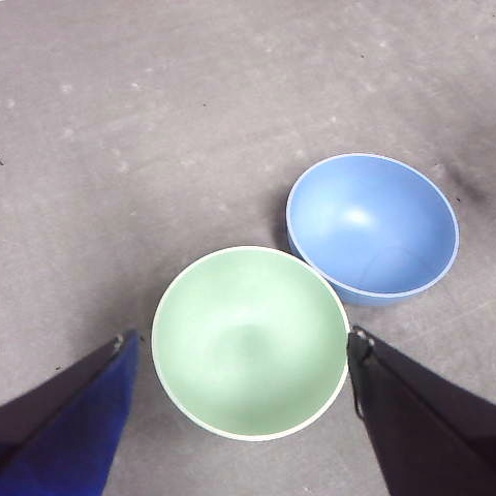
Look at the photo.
In which direction and by how much should the end effector translate sideways to align with the blue bowl @ x=371, y=222? Answer: 5.1 inches to the right
Is the blue bowl @ x=371, y=222 still farther away than 6.4 inches along the line the tool tip is pointing? True or false? Answer: true
Is the green bowl @ x=251, y=326 inside 20 inches of the manipulator's finger tips? True or false? Answer: true
